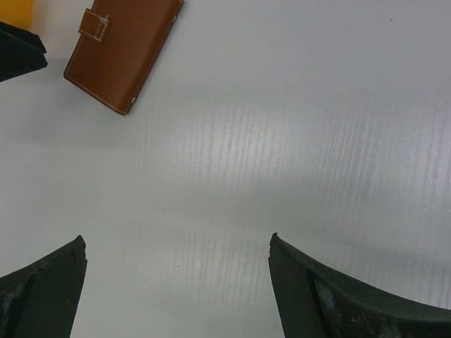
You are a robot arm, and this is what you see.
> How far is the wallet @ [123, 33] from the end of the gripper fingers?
7.9in.
